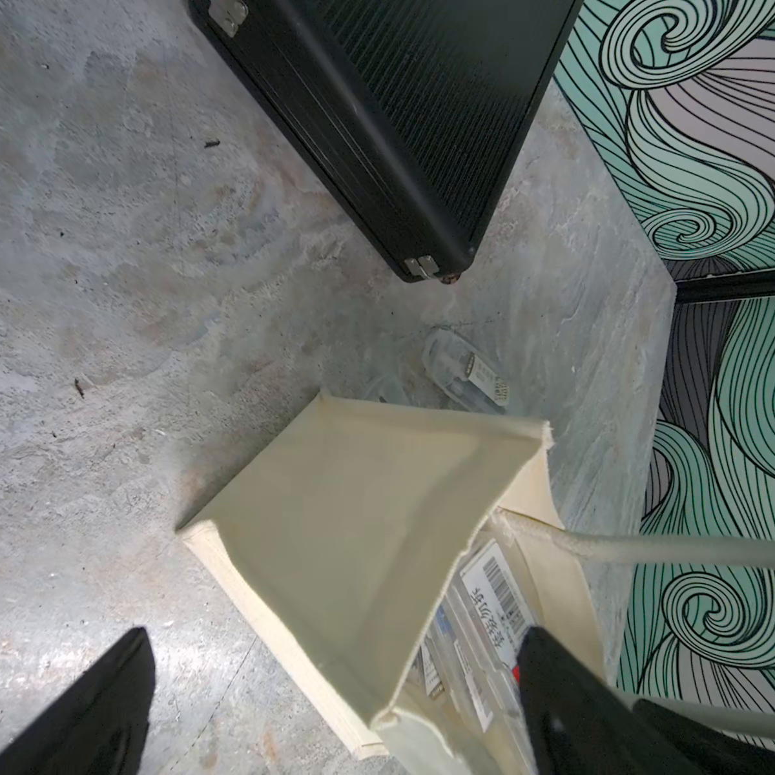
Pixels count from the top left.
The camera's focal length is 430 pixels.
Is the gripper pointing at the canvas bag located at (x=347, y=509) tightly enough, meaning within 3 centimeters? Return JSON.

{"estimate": false}

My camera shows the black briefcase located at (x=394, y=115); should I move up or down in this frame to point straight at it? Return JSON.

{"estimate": "up"}

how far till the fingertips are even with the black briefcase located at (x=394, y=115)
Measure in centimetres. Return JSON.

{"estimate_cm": 22.2}

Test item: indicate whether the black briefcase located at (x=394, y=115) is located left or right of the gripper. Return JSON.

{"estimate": "right"}

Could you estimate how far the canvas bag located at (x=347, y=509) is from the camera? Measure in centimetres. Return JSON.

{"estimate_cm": 20.1}

